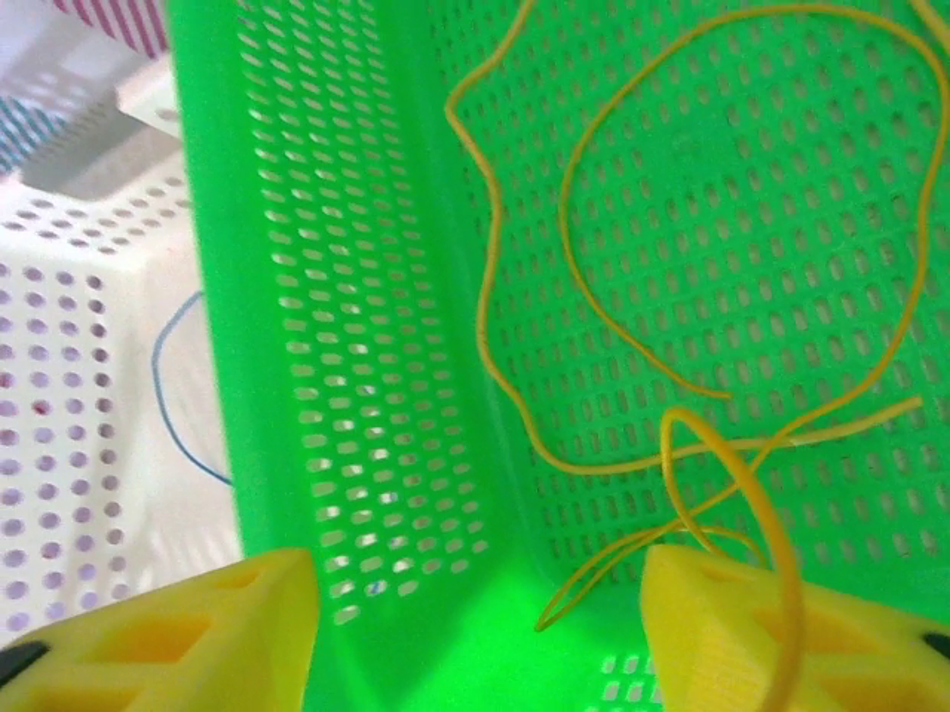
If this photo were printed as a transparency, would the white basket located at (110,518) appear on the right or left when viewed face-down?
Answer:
Right
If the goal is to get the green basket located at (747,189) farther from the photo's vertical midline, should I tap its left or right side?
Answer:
Left
